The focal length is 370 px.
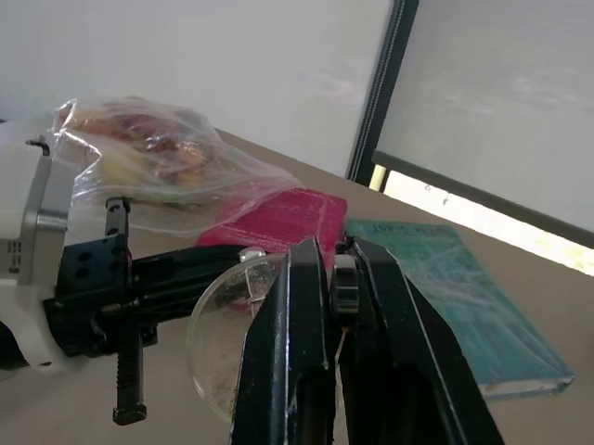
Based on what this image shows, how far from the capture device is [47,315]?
0.527 feet

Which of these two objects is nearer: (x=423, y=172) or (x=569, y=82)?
(x=569, y=82)

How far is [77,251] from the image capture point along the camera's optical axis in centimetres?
18.3

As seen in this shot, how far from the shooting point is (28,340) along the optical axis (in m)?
0.155

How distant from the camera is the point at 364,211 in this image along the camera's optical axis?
543 millimetres

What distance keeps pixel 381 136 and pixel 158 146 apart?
0.496 metres

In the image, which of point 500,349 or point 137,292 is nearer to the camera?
point 137,292

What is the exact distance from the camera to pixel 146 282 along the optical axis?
0.189 meters

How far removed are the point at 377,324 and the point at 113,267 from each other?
0.503 ft

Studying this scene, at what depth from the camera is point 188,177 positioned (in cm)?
42.4

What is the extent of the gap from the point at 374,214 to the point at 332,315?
491 mm

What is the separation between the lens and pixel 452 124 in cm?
71.0

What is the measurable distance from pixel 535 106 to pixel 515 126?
4.3 cm

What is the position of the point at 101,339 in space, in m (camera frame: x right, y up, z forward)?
(-0.094, -0.059, 0.179)

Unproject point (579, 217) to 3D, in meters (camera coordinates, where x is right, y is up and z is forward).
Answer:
(0.506, 0.007, 0.629)

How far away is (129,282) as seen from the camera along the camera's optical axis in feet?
0.596

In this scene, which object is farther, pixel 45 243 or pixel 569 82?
pixel 569 82

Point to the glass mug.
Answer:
[233,335]
